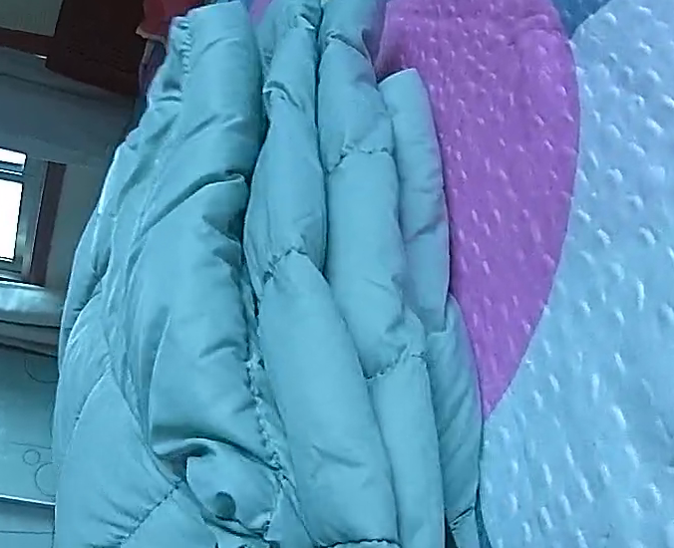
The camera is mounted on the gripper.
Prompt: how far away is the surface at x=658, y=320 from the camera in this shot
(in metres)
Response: Around 0.091 m.

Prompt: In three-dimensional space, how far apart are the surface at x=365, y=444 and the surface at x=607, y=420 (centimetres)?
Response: Around 4.3 cm.

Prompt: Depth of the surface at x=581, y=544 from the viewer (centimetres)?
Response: Around 9.1 cm.

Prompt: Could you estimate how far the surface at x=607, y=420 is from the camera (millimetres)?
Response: Around 95 mm.

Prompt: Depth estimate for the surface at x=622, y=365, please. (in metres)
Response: Around 0.096 m.

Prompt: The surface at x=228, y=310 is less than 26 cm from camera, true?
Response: Yep.

